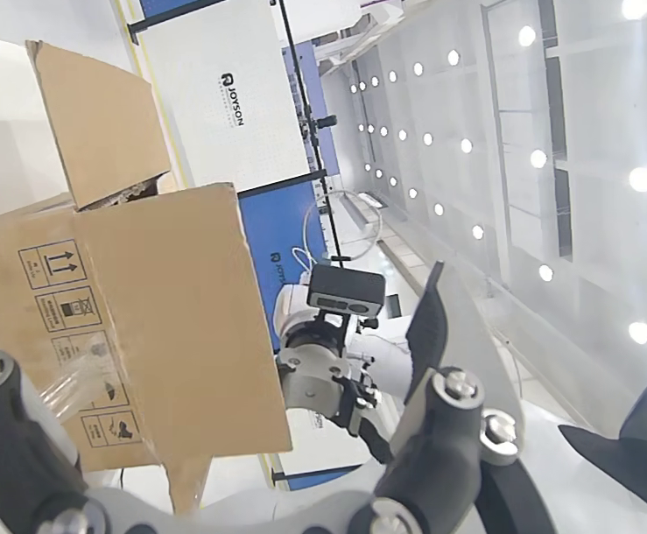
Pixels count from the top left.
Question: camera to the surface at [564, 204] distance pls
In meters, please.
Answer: Its depth is about 5.557 meters.

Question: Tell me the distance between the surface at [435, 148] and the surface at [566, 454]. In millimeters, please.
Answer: Around 7362 millimeters.

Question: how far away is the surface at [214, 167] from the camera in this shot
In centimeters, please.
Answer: Maybe 315.4 centimeters.

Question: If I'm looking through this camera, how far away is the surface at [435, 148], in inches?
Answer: It's roughly 291.3 inches from the lens.

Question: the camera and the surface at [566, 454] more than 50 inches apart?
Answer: nope

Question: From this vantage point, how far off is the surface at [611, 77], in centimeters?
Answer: Roughly 441.2 centimeters from the viewpoint.

